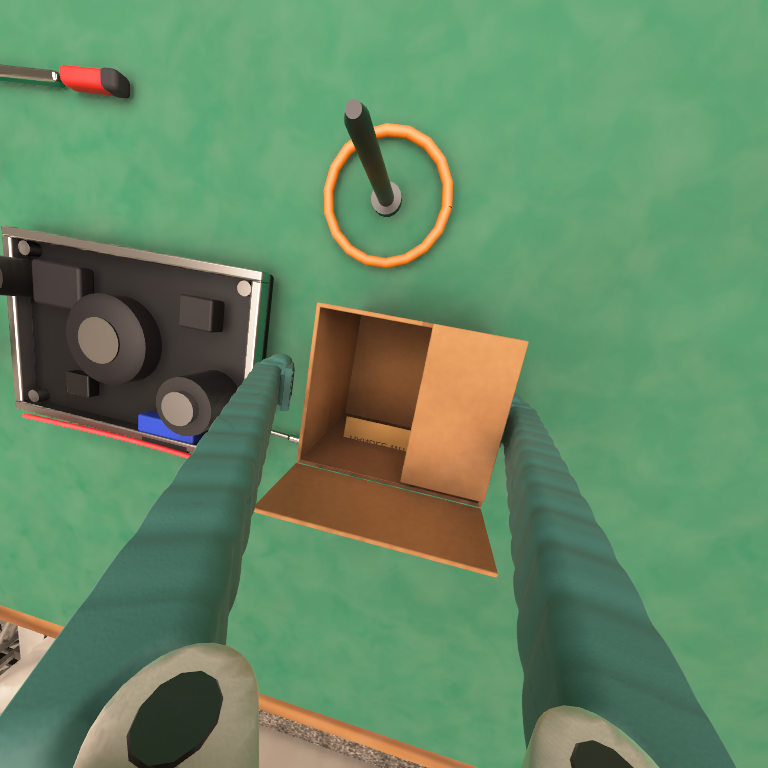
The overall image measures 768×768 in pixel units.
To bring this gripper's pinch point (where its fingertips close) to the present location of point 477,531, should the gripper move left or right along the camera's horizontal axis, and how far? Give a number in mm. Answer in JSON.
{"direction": "right", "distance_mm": 50}

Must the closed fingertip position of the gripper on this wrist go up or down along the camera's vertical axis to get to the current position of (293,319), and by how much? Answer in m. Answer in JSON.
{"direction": "up", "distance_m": 0.085}

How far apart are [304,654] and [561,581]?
0.518 meters

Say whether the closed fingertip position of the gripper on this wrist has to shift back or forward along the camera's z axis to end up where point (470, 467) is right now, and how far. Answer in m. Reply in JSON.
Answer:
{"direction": "back", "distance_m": 0.089}

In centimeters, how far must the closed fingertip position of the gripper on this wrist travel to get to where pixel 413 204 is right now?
19.2

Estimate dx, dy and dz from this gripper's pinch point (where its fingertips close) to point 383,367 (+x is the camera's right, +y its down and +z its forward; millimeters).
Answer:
(-9, -31, 40)

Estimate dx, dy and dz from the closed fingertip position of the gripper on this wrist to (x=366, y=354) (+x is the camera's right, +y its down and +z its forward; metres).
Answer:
(-0.028, -0.045, 0.040)

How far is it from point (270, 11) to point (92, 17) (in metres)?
0.196

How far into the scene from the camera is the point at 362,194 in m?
0.315

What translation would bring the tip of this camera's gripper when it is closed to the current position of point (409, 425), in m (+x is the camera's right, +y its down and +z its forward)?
(0.020, 0.034, 0.048)

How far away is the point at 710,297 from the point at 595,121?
19.0 cm

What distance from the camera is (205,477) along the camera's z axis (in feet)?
0.306

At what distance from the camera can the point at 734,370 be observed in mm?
295

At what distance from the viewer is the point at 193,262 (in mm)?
326

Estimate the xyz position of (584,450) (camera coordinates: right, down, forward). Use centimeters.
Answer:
(21.2, 7.0, 33.0)

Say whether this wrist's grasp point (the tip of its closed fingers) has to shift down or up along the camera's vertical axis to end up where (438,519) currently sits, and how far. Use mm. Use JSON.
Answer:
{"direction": "down", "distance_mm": 74}

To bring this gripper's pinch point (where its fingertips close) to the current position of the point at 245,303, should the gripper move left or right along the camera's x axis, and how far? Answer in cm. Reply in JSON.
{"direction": "left", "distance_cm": 16.2}

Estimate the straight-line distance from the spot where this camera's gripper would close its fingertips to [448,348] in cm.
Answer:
11.3

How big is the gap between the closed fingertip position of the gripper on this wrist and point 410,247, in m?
0.153

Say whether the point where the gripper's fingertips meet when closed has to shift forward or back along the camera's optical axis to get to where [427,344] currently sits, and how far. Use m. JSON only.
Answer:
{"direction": "forward", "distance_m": 0.028}
